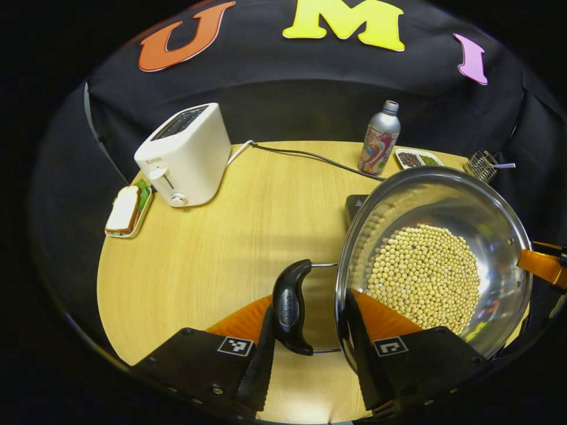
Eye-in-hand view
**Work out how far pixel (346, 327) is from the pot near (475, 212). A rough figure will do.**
The direct distance between pixel (346, 327) and the pot near (475, 212) works out to 0.23 metres.

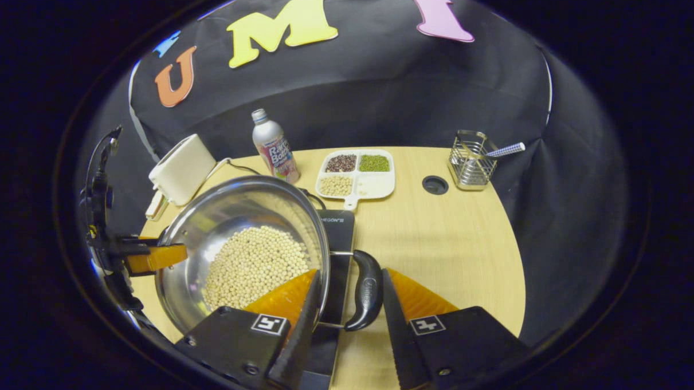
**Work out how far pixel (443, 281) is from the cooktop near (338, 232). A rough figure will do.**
The direct distance between pixel (443, 281) and the cooktop near (338, 232) works out to 0.17 metres.

